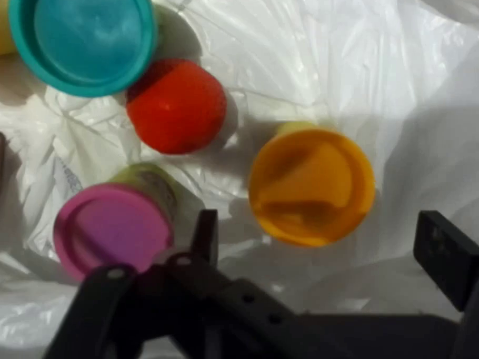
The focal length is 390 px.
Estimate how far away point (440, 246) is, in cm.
14.1
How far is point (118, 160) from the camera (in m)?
0.202
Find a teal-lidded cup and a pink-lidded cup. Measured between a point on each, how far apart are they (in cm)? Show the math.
Teal-lidded cup: pixel (83, 25), depth ≈ 13.9 cm
Pink-lidded cup: pixel (114, 229), depth ≈ 16.6 cm
Difference in the image plane ≈ 7.7 cm
Depth difference = 16.6 - 13.9 = 2.7 cm
Distance = sqrt(difference in the image plane^2 + depth difference^2) = sqrt(7.7^2 + 2.7^2) = 8.2 cm
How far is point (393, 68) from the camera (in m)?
0.184
